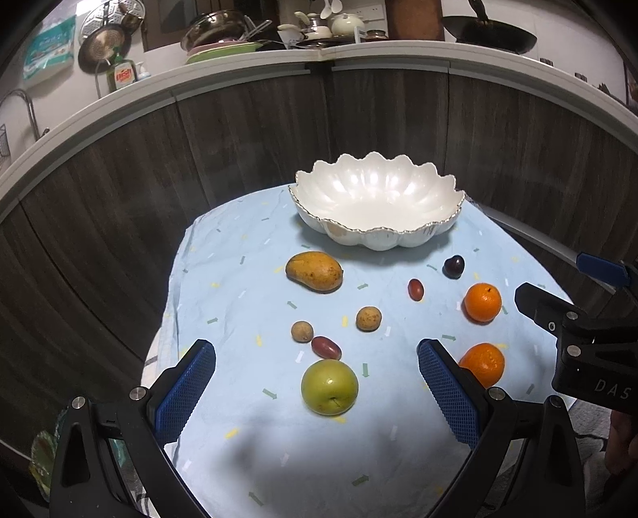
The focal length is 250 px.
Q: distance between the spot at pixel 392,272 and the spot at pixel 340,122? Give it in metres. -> Around 0.566 m.
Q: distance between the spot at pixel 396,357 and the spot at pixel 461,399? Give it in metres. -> Around 0.168 m.
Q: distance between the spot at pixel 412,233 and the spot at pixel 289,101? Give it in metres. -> Around 0.533 m.
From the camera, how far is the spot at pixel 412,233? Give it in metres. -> The camera is 0.279 m from the spot at pixel 412,233.
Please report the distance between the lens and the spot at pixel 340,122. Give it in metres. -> The depth is 0.673 m.
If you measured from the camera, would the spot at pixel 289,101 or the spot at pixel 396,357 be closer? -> The spot at pixel 396,357 is in front.
